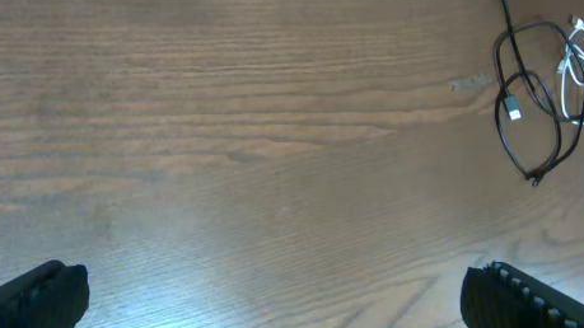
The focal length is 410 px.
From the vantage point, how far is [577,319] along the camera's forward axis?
0.071 m

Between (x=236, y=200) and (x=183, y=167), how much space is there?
2.31 inches

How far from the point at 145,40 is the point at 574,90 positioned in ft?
2.136

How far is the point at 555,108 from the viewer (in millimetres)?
632

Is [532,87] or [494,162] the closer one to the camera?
[494,162]

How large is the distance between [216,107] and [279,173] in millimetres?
90

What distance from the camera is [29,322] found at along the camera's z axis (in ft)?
0.264

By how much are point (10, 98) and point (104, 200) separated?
0.106 meters

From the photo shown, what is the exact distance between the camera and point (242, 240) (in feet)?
1.296

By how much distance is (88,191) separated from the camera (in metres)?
0.333

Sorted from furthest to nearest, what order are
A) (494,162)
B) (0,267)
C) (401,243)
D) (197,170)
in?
1. (494,162)
2. (401,243)
3. (197,170)
4. (0,267)

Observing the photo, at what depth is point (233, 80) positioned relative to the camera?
0.391 m

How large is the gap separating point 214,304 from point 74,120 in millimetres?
202

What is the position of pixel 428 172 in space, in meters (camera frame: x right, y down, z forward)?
(0.164, 0.009, 0.507)

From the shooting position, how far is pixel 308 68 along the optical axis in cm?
43.0

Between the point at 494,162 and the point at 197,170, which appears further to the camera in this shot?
the point at 494,162

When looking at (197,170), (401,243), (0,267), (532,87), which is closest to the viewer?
(0,267)

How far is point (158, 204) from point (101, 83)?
11.3cm

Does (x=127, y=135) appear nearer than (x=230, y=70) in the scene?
Yes

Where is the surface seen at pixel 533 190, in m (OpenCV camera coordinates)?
(0.345, 0.037, 0.603)

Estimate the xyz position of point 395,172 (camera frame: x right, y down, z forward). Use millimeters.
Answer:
(118, 9, 483)

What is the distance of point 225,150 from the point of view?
38.7 centimetres

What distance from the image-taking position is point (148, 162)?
1.164 feet
